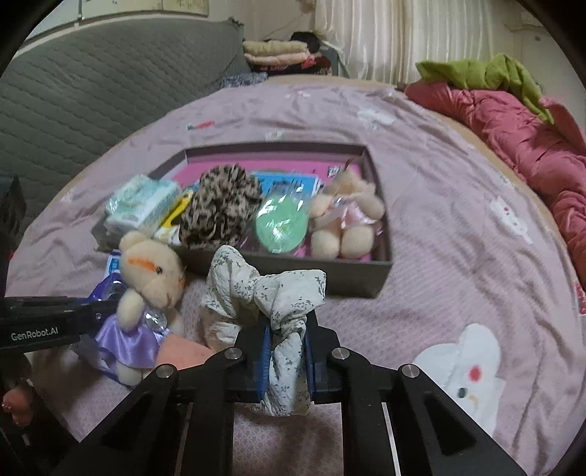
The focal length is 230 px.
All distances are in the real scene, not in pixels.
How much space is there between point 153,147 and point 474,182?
2.125 feet

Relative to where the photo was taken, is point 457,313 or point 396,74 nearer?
point 457,313

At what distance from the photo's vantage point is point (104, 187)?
0.308 metres

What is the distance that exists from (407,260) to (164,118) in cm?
85.2

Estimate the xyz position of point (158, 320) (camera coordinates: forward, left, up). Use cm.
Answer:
(12.8, 8.8, -4.7)

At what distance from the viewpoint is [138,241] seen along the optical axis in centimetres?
12.9

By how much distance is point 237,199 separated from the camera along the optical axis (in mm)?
178

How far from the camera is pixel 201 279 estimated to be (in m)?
0.171

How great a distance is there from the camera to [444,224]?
0.678 ft

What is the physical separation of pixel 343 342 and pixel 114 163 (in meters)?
0.573

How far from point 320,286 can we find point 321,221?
7.5 centimetres

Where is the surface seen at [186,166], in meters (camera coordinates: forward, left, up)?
(0.339, 0.176, 0.144)

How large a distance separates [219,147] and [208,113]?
0.346 meters

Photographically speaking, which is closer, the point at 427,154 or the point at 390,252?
the point at 390,252

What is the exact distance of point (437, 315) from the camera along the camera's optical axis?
138 millimetres

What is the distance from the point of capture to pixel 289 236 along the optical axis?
0.160 metres

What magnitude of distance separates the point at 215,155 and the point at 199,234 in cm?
25.4

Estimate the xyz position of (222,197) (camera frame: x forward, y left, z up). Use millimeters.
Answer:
(165, 51, 41)

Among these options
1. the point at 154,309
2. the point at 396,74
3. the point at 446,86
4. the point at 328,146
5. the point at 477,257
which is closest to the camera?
the point at 154,309

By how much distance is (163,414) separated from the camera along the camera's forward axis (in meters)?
0.043

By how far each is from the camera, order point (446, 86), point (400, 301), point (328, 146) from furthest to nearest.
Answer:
point (446, 86) > point (328, 146) > point (400, 301)

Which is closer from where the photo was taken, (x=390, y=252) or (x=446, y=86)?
(x=390, y=252)

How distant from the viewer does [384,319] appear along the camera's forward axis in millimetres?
140
